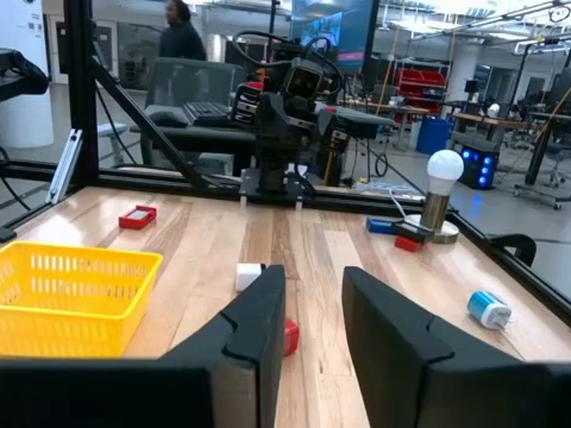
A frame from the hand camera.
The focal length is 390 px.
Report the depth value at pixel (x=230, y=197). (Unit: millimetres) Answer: Depth: 763 millimetres.
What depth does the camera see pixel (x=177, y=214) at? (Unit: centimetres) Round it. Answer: Looks like 66 centimetres.
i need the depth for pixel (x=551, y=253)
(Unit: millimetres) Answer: The depth is 3209 millimetres.
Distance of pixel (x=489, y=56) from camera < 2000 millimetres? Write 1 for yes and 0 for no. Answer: 0
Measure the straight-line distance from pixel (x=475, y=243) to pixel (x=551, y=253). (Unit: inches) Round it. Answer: The distance is about 124 inches.
